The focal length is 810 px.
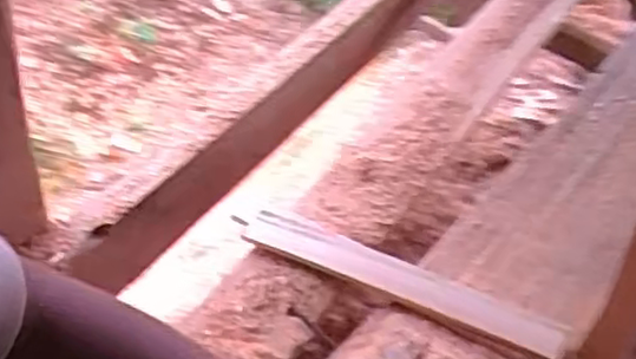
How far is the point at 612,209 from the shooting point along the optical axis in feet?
2.728

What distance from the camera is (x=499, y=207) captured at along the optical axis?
0.823m

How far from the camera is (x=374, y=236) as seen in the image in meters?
0.773

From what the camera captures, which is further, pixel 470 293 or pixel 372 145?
pixel 372 145

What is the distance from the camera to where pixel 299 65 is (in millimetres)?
989

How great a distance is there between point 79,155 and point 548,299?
2180 millimetres

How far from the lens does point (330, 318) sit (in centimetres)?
70.0

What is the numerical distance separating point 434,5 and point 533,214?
466 millimetres

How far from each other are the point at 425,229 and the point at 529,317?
5.25 inches

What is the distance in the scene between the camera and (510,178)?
863 millimetres

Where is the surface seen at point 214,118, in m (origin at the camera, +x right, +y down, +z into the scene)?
(-0.115, -0.067, 0.896)

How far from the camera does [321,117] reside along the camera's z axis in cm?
200.8

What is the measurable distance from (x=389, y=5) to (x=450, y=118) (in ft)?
1.054

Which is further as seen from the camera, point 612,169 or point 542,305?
point 612,169

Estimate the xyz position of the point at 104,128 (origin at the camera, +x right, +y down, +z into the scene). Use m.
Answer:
(-0.717, -0.172, 2.716)

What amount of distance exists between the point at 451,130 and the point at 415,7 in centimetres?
37.1

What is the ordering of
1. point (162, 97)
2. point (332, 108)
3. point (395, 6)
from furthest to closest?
point (162, 97)
point (332, 108)
point (395, 6)

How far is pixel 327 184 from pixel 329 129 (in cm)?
120.8

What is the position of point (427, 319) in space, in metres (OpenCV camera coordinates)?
(0.094, 0.120, 0.693)

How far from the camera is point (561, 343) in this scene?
0.690m

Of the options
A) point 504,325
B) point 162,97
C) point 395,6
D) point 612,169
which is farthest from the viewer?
point 162,97

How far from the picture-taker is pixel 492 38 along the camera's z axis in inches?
40.15

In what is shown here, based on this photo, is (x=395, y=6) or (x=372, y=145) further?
(x=395, y=6)
